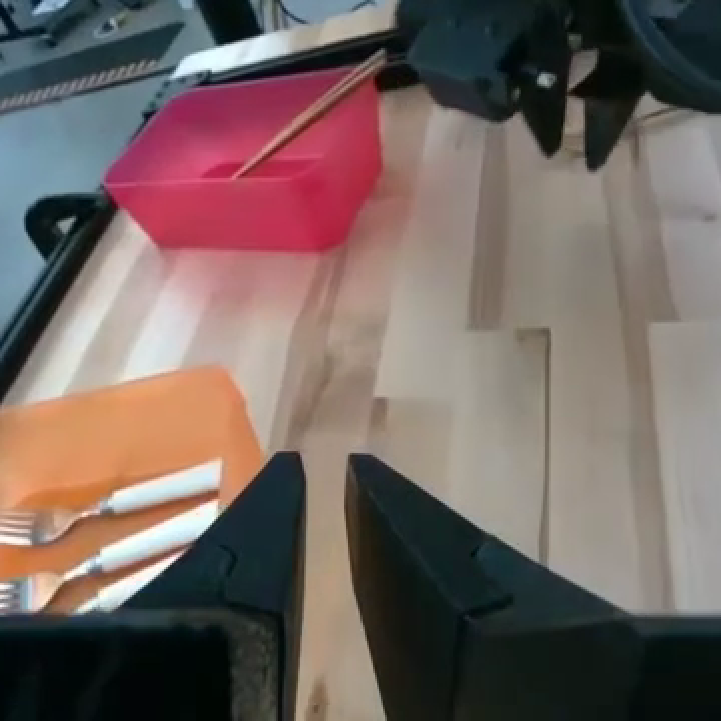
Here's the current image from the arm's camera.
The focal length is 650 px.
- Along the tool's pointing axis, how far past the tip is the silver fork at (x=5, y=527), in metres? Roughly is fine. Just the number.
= 0.21
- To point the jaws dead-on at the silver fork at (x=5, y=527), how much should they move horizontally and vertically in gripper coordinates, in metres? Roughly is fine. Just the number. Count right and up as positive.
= [-0.16, -0.15]
